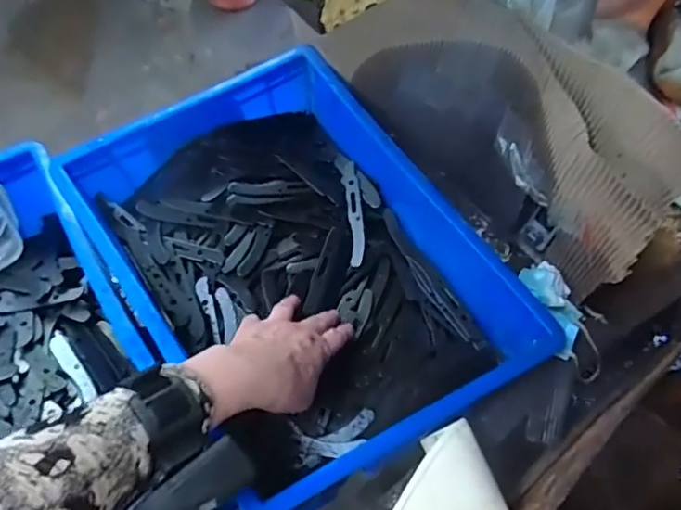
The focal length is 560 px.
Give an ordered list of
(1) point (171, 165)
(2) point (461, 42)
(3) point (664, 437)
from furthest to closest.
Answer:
(1) point (171, 165) > (3) point (664, 437) > (2) point (461, 42)

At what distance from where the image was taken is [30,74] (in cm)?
161.0

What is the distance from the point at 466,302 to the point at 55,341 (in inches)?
16.01

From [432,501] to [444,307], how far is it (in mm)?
237

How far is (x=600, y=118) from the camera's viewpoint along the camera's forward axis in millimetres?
371

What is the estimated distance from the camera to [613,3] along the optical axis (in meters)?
0.442

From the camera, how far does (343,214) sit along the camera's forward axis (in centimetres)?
61.7

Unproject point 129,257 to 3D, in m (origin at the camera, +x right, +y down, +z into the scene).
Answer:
(-0.211, 0.002, 0.565)

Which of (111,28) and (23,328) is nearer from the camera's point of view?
(23,328)

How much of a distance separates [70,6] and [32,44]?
6.99 inches

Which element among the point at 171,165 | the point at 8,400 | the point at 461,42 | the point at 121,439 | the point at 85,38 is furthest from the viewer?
the point at 85,38

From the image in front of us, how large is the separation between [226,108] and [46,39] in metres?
1.316

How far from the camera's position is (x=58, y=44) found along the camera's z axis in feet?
5.303

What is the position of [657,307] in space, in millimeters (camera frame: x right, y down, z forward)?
(279, 46, 497)

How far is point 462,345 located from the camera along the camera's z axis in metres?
0.559

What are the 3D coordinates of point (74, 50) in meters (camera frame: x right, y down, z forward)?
(-0.761, -0.586, 1.615)

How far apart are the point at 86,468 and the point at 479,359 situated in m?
0.366

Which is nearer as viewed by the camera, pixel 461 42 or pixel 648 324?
pixel 461 42

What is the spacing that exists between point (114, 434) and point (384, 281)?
1.095 ft

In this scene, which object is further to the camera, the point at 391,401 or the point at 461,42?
the point at 391,401

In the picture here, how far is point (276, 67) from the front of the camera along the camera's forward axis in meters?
0.610

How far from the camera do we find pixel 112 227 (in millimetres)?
602

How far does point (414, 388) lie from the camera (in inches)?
21.27
